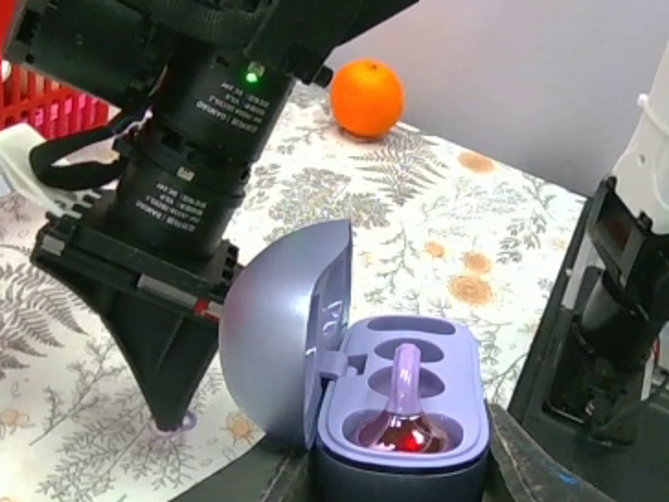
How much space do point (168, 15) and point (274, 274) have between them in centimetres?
23.6

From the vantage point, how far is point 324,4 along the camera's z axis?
0.311 meters

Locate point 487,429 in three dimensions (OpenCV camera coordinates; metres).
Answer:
(0.024, 0.028, 0.110)

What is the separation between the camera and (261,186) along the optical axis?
0.669 meters

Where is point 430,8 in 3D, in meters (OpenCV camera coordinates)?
(0.104, -0.256, 0.788)

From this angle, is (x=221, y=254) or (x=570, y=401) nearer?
(x=221, y=254)

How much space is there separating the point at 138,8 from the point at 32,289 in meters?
0.272

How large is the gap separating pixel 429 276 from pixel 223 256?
0.253 metres

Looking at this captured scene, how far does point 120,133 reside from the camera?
0.359m

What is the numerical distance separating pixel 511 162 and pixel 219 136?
554mm

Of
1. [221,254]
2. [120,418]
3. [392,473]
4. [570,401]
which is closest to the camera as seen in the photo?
[392,473]

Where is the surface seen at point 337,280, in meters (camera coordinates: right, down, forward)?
(0.001, 0.005, 0.123)

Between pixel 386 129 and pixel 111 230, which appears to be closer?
pixel 111 230

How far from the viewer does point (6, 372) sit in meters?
0.461

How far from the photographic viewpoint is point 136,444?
17.05 inches

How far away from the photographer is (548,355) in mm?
551

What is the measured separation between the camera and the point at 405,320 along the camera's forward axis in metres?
0.143

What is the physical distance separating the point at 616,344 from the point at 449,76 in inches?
15.72

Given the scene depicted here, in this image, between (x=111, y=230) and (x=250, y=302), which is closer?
(x=250, y=302)

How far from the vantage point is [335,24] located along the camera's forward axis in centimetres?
31.7

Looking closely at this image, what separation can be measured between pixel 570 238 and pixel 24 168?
503mm

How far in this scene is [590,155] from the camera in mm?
790

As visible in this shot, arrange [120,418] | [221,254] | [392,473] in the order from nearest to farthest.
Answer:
[392,473]
[221,254]
[120,418]
